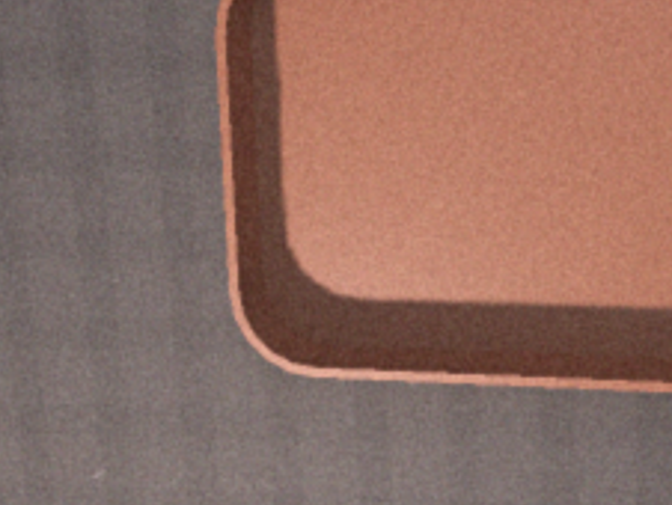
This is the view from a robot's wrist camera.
What's the distance from my viewpoint to the tray seen at 608,158 in centimetres? 31.7 centimetres
What's the distance from my viewpoint to the surface at 46,54 in centimetres? 35.1 centimetres
What's the distance from my viewpoint to the surface at 518,280 in centimetres? 32.9 centimetres
